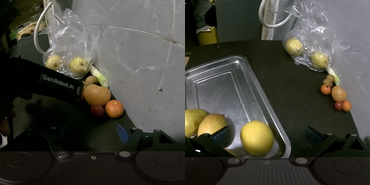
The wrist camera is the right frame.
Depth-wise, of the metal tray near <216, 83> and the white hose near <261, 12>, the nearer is the metal tray.
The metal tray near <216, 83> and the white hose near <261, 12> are 37.0 centimeters apart.
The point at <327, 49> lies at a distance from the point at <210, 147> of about 37.2 centimeters.
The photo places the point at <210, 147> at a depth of 6.5 centimeters.
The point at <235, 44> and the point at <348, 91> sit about 40.6 centimeters from each other.
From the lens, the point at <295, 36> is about 34.4 centimeters away.
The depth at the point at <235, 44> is 37.3 centimeters.
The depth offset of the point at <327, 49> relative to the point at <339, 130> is 6.6 centimeters.
